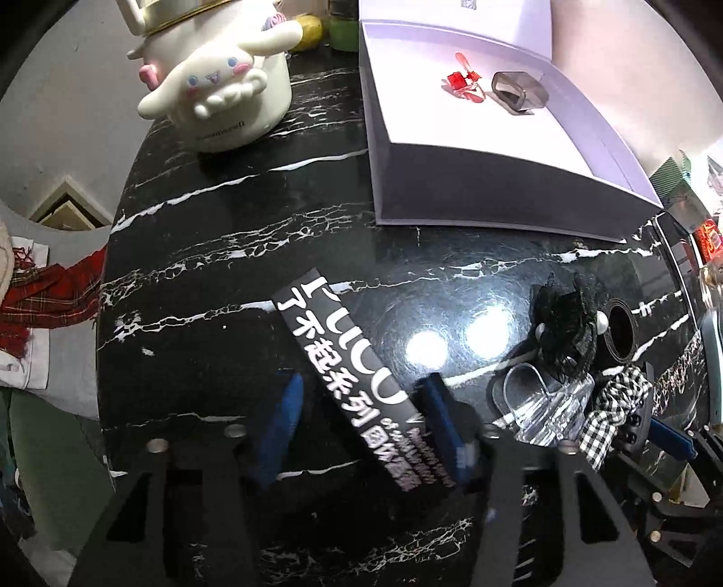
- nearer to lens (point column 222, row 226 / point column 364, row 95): point column 222, row 226
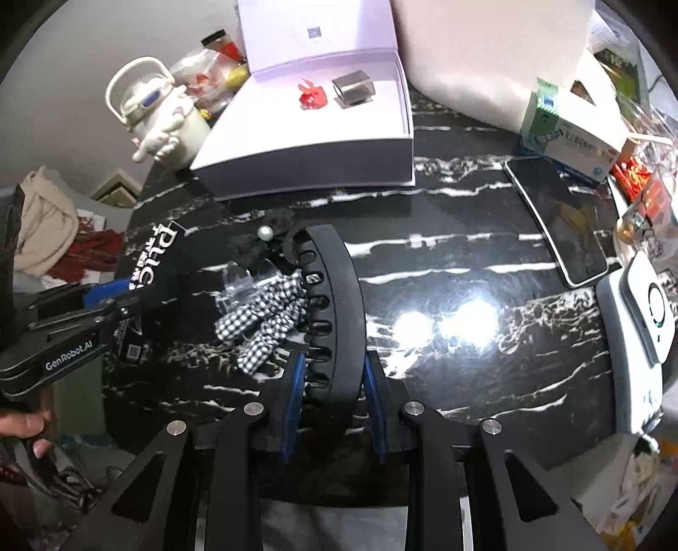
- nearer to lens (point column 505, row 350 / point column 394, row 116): point column 505, row 350
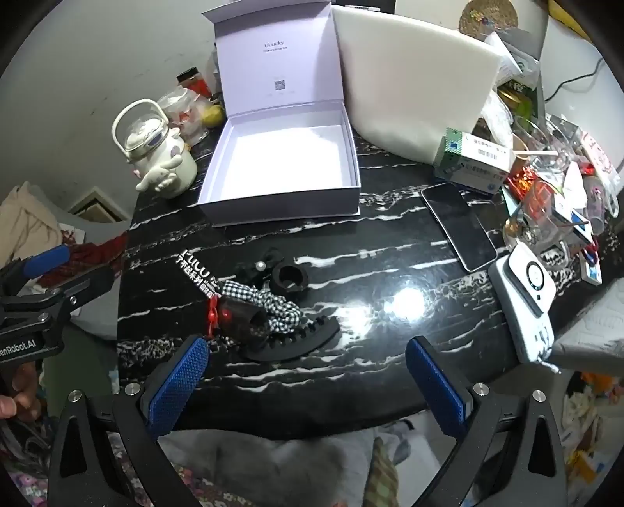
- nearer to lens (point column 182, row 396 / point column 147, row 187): point column 182, row 396
